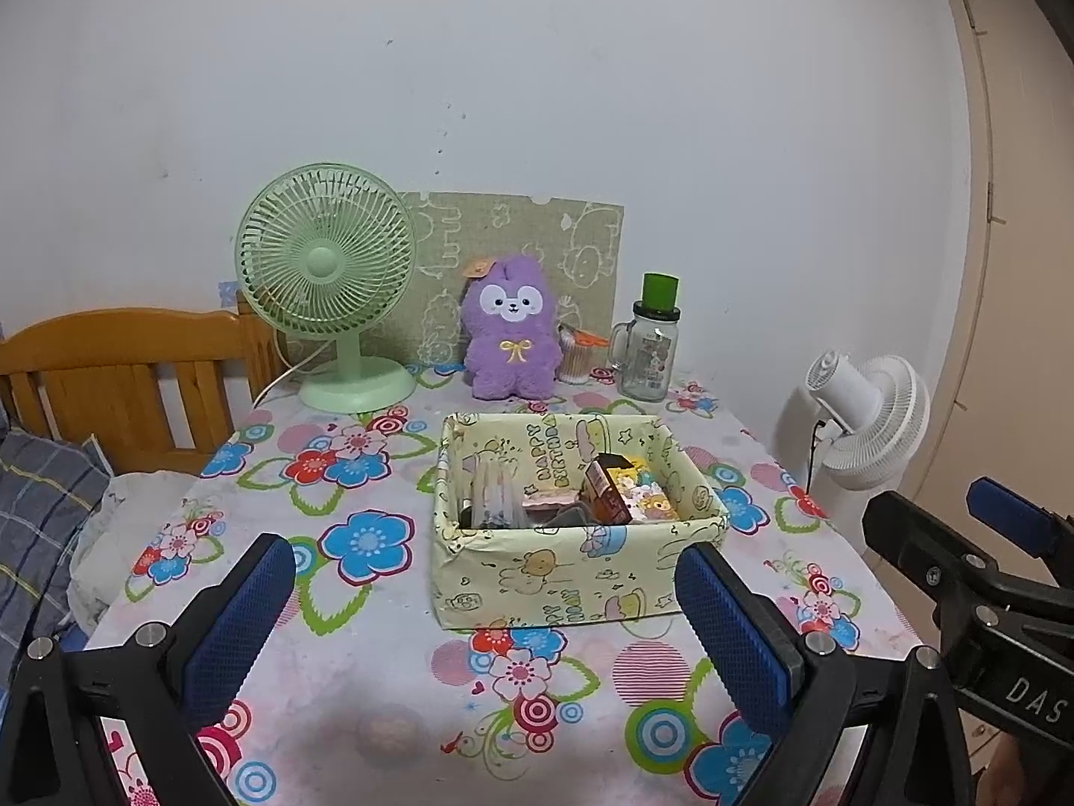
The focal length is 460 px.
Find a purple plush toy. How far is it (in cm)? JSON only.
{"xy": [508, 308], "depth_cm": 64.1}
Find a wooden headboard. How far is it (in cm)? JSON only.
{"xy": [95, 361], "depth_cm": 68.5}
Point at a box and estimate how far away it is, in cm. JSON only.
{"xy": [492, 577], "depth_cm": 27.0}
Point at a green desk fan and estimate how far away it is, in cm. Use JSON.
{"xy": [326, 244], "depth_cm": 45.9}
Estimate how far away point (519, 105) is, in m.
0.595
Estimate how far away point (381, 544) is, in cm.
38.0
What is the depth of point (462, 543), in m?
0.253
